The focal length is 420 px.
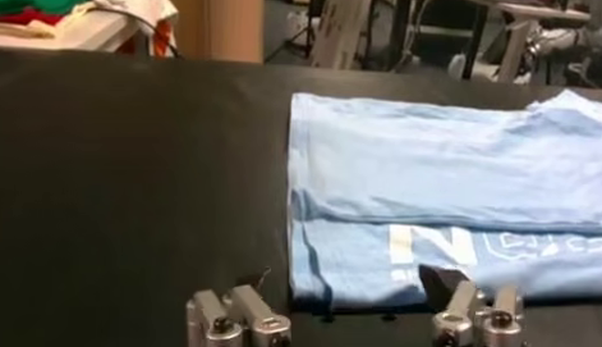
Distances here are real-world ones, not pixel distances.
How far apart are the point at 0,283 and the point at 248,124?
0.248 m

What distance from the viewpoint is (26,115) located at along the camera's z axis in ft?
1.350

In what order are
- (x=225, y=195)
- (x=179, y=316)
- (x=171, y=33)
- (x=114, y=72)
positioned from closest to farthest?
(x=179, y=316) → (x=225, y=195) → (x=114, y=72) → (x=171, y=33)

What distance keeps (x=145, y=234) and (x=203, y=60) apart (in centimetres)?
39.4

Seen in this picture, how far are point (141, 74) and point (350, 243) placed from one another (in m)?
0.391

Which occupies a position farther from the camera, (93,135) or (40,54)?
(40,54)

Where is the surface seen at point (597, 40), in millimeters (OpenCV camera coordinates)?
(1383, -621, 1841)

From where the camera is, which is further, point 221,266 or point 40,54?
point 40,54

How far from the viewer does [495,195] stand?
333mm

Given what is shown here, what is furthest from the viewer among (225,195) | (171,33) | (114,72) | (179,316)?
(171,33)

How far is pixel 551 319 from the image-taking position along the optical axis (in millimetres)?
223

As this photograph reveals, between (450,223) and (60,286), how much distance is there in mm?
243

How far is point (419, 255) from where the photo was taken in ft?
0.847

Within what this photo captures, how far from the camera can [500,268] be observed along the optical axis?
0.815ft

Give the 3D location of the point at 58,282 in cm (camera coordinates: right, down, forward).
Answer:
(-12.8, 5.8, 23.2)

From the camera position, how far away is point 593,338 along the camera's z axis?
212 millimetres

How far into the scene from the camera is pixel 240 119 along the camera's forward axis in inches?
17.18

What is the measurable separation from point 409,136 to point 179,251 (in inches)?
10.07

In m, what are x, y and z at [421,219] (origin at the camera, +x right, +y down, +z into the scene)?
(0.086, 0.033, 0.292)

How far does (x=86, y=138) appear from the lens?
37.8 cm

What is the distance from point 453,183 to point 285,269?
6.89 inches

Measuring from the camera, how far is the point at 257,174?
1.130ft

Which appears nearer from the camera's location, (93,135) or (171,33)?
(93,135)
